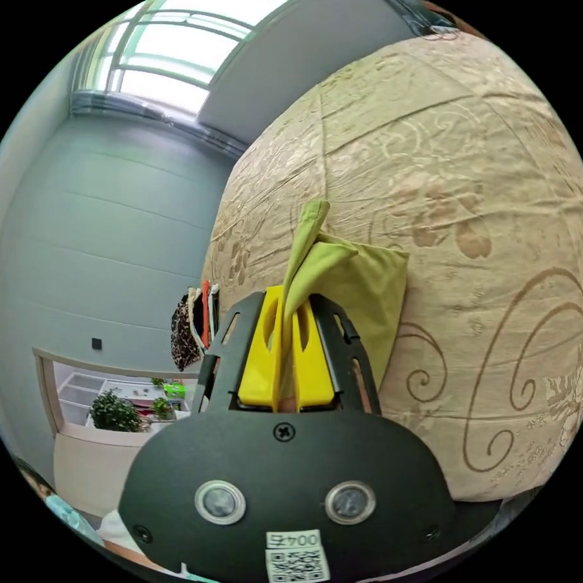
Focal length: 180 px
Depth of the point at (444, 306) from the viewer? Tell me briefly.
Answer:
9 inches or so.
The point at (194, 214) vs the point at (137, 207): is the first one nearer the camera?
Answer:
no
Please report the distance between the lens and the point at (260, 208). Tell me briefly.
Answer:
Around 31 inches.
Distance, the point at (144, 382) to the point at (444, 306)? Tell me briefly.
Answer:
The distance is about 242 inches.
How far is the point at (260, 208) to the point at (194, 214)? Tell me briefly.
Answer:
58 inches
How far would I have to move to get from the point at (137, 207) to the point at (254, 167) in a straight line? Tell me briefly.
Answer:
That's roughly 55 inches.
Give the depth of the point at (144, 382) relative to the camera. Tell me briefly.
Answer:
145 inches or so.
